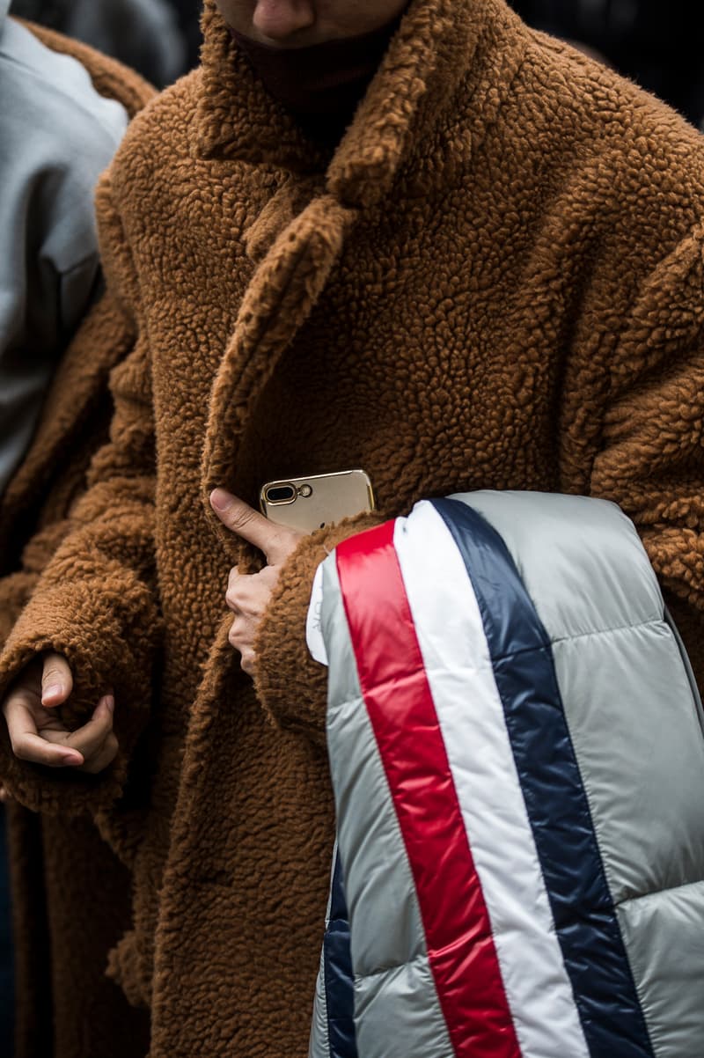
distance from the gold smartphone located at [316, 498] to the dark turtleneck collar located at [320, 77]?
289 millimetres

